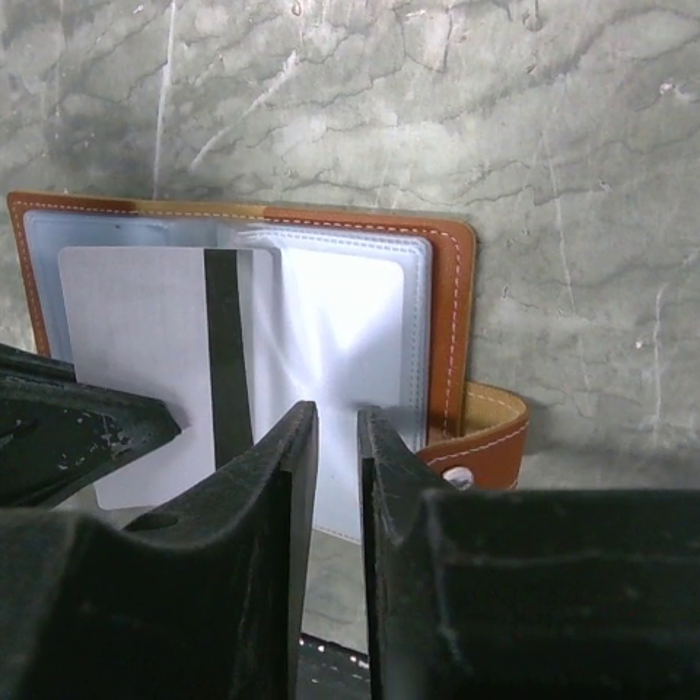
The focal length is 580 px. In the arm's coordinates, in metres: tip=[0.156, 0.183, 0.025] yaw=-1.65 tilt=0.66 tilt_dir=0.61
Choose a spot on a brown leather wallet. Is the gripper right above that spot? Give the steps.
Brown leather wallet: pixel (489, 441)
Spot straight below the gripper: (361, 397)
Gap right in the picture ≈ 0.038 m
Gap up in the picture ≈ 0.002 m
Picture right, in the arm's axes = (cos(yaw), sin(yaw)) = (cos(-1.65), sin(-1.65)) = (-0.079, -0.997)
Picture up, in the arm's axes = (-sin(yaw), cos(yaw)) = (0.997, -0.079)
Move = gap right * picture right + gap up * picture up = 0.038 * (-0.079, -0.997) + 0.002 * (0.997, -0.079) = (-0.001, -0.038) m
Target = tip + move = (0.156, 0.183) + (-0.001, -0.038) = (0.155, 0.145) m
Length of the move = sqrt((-0.001)^2 + (-0.038)^2) = 0.038 m
Lined up (within 0.02 m)? 0.038 >= 0.02, so no
